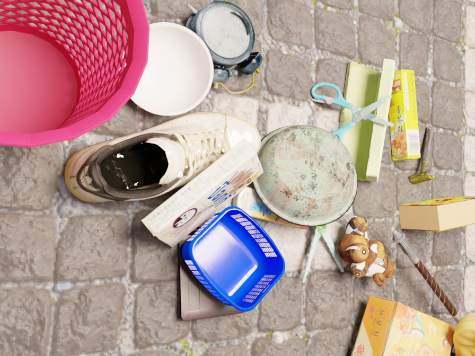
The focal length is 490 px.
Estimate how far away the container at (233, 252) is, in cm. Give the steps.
Edge pixels: (201, 226), (268, 292)
Actual size ~ 11.9 cm
Apparent size = sqrt((268 - 201)**2 + (292 - 226)**2) = 94 px
Depth = focal length * actual size / apparent size = 490 * 11.9 / 94 = 62.0 cm
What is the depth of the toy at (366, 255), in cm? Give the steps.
Edge pixels: (346, 227), (385, 283)
Actual size ~ 10.4 cm
Apparent size = sqrt((385 - 346)**2 + (283 - 227)**2) = 68 px
Depth = focal length * actual size / apparent size = 490 * 10.4 / 68 = 74.9 cm
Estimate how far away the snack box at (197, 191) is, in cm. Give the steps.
Edge pixels: (152, 235), (257, 152)
Actual size ~ 16.1 cm
Apparent size = sqrt((257 - 152)**2 + (235 - 152)**2) = 134 px
Depth = focal length * actual size / apparent size = 490 * 16.1 / 134 = 58.9 cm
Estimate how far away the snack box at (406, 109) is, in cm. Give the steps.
Edge pixels: (400, 69), (406, 160)
Actual size ~ 15.1 cm
Apparent size = sqrt((406 - 400)**2 + (160 - 69)**2) = 91 px
Depth = focal length * actual size / apparent size = 490 * 15.1 / 91 = 81.3 cm
